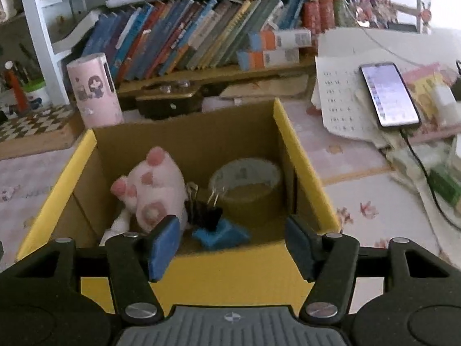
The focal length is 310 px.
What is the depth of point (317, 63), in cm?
55.6
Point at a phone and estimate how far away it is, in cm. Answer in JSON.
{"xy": [388, 95], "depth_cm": 46.0}
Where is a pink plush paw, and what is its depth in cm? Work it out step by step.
Location: (156, 187)
Edge pixels: (135, 216), (183, 177)
Span in the image = √((183 - 135)² + (216 - 177)²) = 62 px
Physical span ≈ 7.1 cm
Depth = focal length · physical span / span in the image = 310 · 7.1 / 62 = 35.5 cm
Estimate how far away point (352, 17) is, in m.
0.649
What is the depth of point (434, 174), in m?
0.322
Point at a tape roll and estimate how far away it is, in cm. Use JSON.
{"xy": [248, 181], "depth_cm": 39.9}
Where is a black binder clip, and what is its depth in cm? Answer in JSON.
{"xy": [207, 216], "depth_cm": 31.3}
